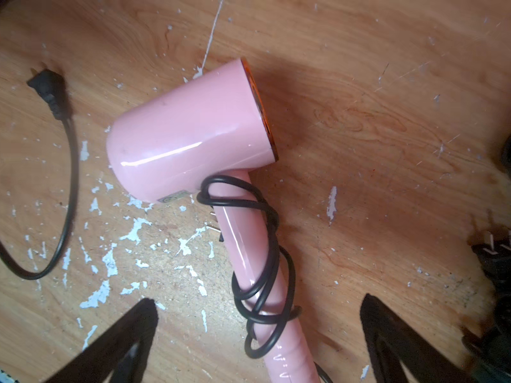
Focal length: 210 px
Q: How far away does the pink hair dryer seen at (192, 133) sit from the point where this was shot, in inches? Digits only.
A: 5.5
Q: Gripper-frame vertical error to the pink hair dryer seen at (192, 133), in inches? Digits only. Use signs: + is down.
A: -2.2
Q: How far must the arm move sideways so the gripper is aligned with the pink hair dryer seen at (192, 133), in inches? Digits only. Use signs: + is left.
A: 1.8
